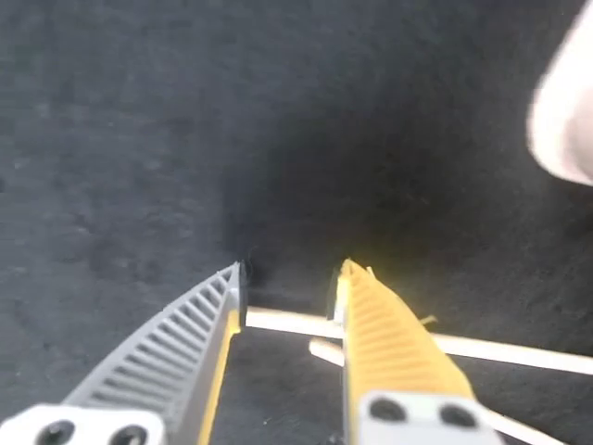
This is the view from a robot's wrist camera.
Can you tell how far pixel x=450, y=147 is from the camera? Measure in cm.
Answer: 10.4
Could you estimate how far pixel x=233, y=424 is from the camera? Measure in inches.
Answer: 6.3
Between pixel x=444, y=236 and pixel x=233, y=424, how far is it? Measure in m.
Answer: 0.105
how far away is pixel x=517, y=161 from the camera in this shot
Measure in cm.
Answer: 10.6
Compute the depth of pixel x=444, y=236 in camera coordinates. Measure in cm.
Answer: 11.8
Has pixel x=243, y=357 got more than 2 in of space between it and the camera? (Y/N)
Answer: Y.
